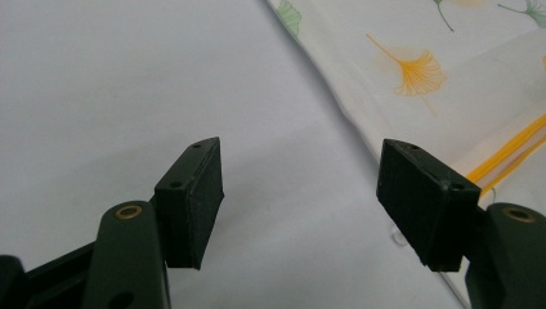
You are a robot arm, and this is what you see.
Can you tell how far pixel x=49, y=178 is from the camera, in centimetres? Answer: 12.7 centimetres.
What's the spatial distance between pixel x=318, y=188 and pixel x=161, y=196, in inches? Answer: 3.7 inches.
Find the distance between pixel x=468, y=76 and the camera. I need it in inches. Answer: 8.2 inches.
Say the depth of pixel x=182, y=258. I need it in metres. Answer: 0.074 metres.
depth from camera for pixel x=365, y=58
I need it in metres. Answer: 0.193 metres.
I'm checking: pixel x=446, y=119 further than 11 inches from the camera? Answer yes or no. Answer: No.
